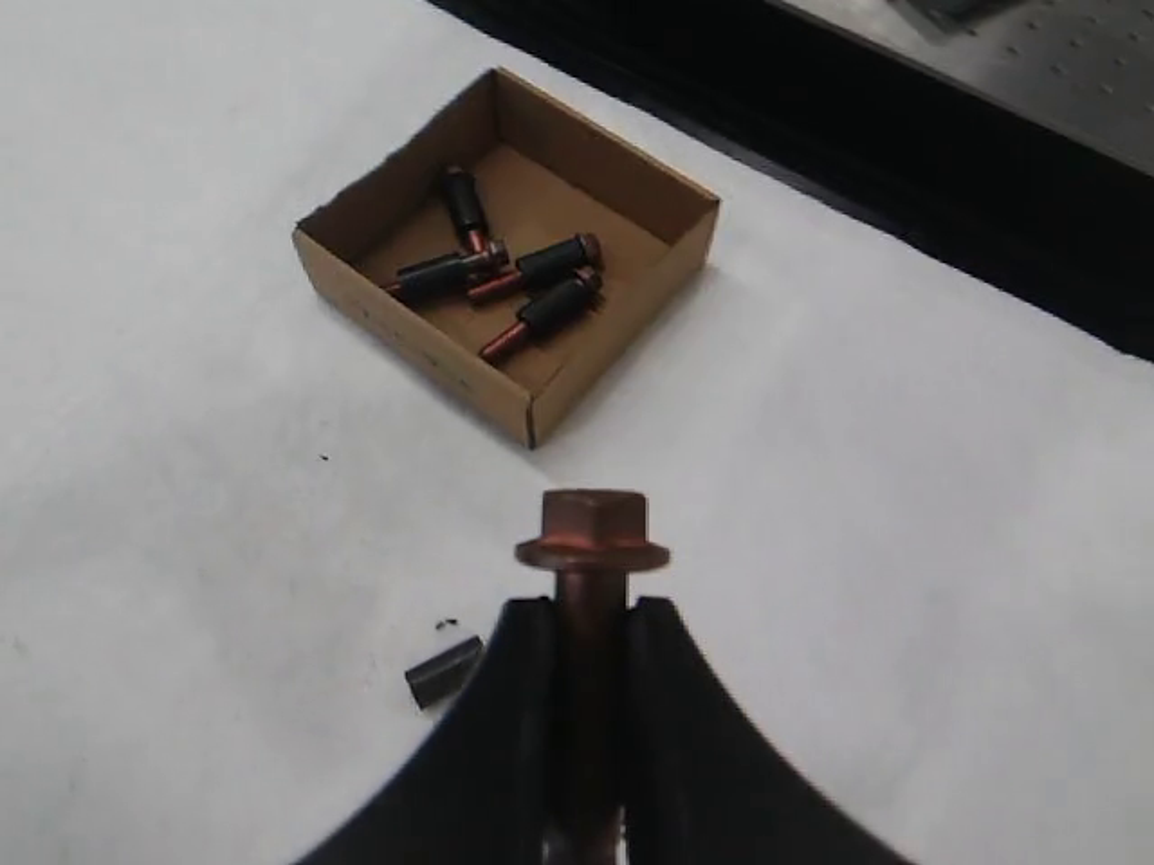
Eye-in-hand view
Between the copper hex-head bolt near [594, 543] and the brown cardboard box near [412, 319], the one that comes first in depth is the copper hex-head bolt.
Taking depth into account, the copper hex-head bolt near [594, 543] and the brown cardboard box near [412, 319] are 30.9 cm apart.
The brown cardboard box near [412, 319] has a width of 15.7 cm.
